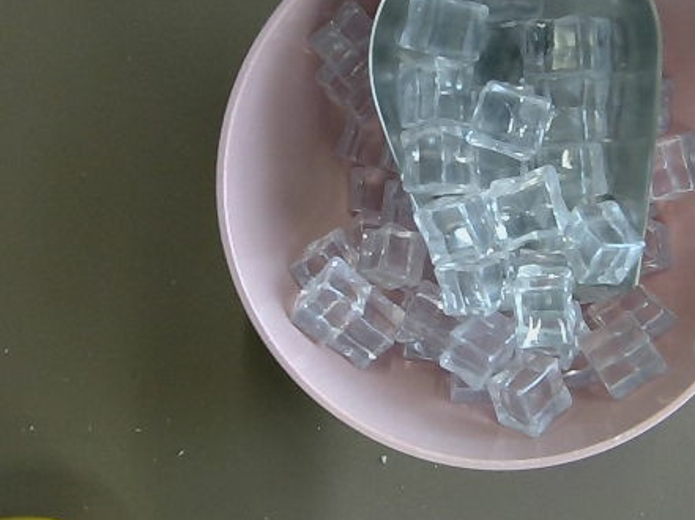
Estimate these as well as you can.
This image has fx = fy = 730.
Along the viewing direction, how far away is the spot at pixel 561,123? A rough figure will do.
261 mm

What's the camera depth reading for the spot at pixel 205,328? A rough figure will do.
364 mm

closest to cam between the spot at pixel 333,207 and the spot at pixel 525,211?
The spot at pixel 525,211

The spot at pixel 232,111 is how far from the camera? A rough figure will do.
257 mm

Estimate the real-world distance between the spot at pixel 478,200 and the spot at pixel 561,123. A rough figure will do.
42 mm

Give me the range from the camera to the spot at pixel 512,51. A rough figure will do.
263 mm

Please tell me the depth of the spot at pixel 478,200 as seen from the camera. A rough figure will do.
265 mm

